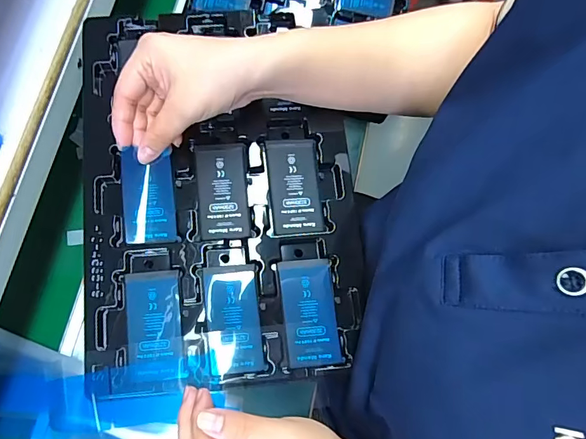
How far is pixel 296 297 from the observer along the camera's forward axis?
1.103 ft

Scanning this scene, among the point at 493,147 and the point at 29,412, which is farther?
the point at 29,412

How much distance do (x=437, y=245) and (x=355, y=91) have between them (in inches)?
6.69

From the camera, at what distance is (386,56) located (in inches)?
13.12

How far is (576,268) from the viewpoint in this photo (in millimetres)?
186

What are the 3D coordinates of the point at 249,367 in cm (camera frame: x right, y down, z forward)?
(-3.5, 11.7, 31.4)

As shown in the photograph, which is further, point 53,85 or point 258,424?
point 53,85

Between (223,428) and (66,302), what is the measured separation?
0.379 m

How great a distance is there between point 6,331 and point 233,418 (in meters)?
0.408

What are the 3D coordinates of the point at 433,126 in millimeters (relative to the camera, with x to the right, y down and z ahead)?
(95, -63, 301)

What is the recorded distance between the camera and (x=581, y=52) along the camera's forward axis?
20.8 centimetres

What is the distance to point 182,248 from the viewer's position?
328 millimetres

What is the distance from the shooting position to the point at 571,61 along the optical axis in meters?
0.212

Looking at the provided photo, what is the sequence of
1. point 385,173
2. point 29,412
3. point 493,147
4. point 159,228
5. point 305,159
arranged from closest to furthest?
point 493,147 → point 159,228 → point 305,159 → point 29,412 → point 385,173

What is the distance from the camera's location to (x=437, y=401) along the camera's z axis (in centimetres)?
22.0

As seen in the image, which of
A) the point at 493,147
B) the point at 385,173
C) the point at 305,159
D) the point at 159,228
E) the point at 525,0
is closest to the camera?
the point at 493,147

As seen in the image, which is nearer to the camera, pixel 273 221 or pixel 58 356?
pixel 273 221

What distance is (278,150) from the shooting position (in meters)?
0.366

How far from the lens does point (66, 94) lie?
395mm

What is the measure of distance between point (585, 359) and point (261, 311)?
20.8 centimetres

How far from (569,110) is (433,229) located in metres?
0.079

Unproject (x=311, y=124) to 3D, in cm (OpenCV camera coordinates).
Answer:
(1.6, -9.1, 41.0)

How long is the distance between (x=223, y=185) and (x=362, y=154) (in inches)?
12.71
